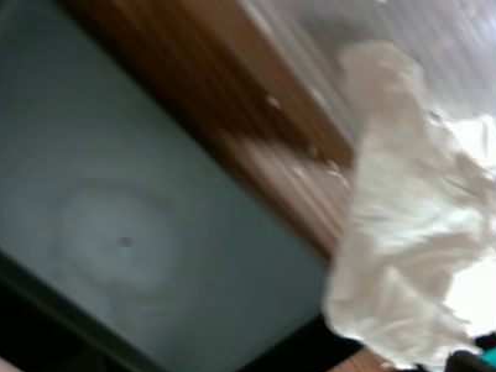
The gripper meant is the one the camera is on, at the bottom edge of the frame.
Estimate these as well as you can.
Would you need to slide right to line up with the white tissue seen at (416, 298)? Yep
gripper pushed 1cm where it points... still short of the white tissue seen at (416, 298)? Yep
